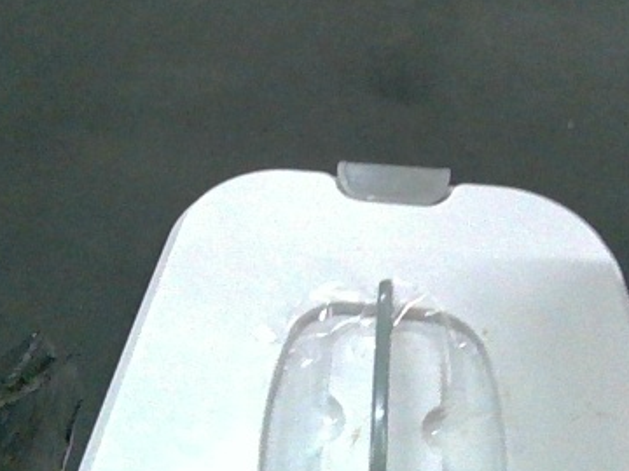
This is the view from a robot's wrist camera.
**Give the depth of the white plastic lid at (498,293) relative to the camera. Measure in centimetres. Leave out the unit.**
35

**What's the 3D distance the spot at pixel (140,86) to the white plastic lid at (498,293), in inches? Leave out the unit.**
12

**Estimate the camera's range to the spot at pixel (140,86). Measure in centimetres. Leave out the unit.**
52

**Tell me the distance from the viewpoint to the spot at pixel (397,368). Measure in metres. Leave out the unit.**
0.32

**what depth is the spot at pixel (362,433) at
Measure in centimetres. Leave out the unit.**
30

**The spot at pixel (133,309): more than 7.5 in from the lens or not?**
Yes

